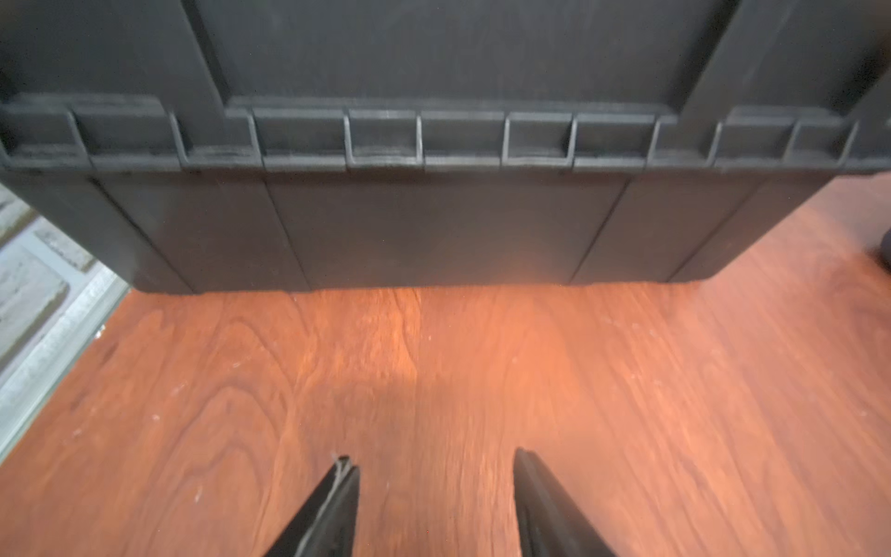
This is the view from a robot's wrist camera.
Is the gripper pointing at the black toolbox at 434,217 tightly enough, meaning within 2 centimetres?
No.

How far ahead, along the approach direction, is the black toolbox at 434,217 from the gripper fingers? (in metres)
Approx. 0.086 metres.

